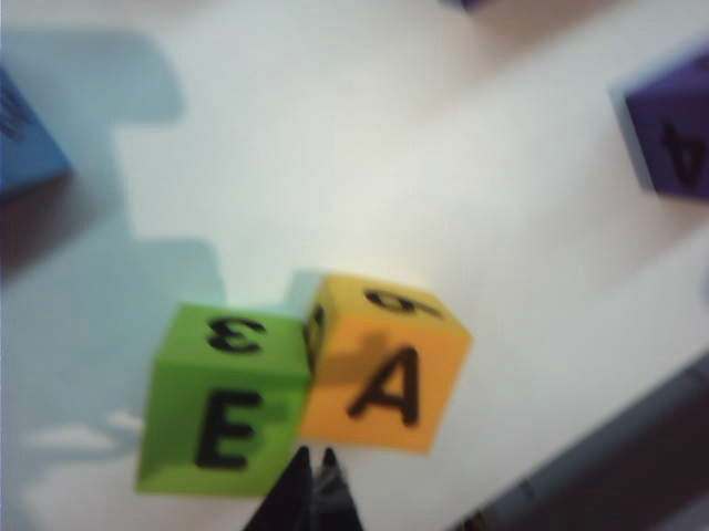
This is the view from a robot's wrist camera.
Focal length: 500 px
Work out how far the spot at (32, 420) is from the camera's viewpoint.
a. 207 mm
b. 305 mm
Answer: a. 207 mm
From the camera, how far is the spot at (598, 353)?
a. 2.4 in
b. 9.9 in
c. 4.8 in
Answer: b. 9.9 in
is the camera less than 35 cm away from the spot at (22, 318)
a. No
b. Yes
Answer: b. Yes
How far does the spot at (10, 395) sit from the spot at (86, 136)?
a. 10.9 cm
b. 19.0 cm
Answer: a. 10.9 cm
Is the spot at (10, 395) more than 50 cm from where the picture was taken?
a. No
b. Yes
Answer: a. No
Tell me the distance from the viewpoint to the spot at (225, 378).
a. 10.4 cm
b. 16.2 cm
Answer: b. 16.2 cm
